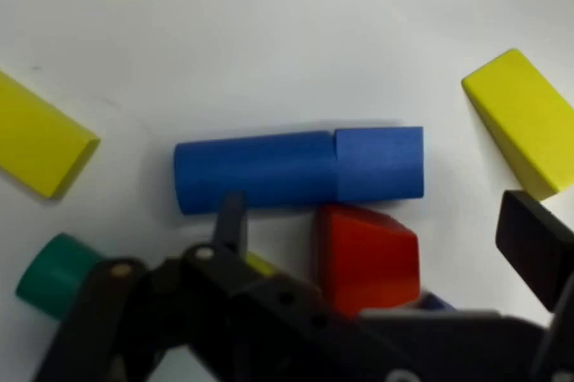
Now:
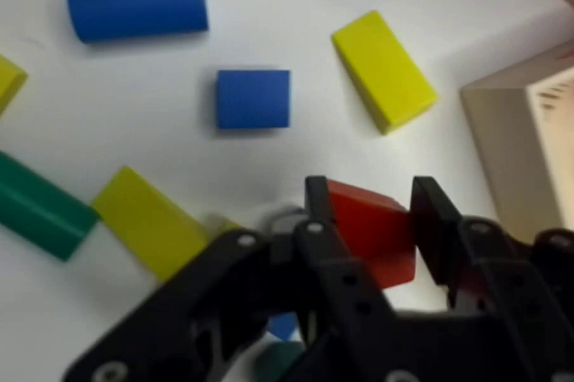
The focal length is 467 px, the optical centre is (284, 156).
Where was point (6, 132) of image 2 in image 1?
[75, 208]
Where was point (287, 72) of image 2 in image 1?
[419, 130]
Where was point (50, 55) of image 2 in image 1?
[127, 115]
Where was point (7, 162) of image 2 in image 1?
[77, 248]
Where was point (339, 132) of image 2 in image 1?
[475, 198]
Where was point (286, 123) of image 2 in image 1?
[421, 193]
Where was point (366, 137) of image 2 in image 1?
hidden
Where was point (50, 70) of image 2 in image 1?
[127, 134]
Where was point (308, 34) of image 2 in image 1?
[434, 79]
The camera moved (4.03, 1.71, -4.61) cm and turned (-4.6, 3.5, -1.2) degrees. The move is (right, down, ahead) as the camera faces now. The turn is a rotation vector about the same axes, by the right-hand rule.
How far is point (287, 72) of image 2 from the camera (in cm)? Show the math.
Match in image 1: (419, 130)
Lens distortion: small
With the camera's turn undone = (419, 130) rotated by (4.6, -3.5, 1.2) degrees = (390, 95)
Shift in x = 390 - 287 = 103 px
Pixels from centre = 390 - 284 = 106 px
Depth = (focal length * move right - pixels from centre * move ahead) / shift = (467 * 4.03 - 106 * (-4.61)) / 103 = (1882.01 - (-488.66)) / 103 = 2370.67 / 103 = 23.0 cm
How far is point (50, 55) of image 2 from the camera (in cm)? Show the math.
Match in image 1: (127, 115)
Lens distortion: small
With the camera's turn undone = (127, 115) rotated by (4.6, -3.5, 1.2) degrees = (94, 72)
Shift in x = 94 - 50 = 44 px
Pixels from centre = 94 - 284 = -190 px
Depth = (focal length * move right - pixels from centre * move ahead) / shift = (467 * 4.03 - (-190) * (-4.61)) / 44 = (1882.01 - 875.9) / 44 = 1006.11 / 44 = 22.9 cm
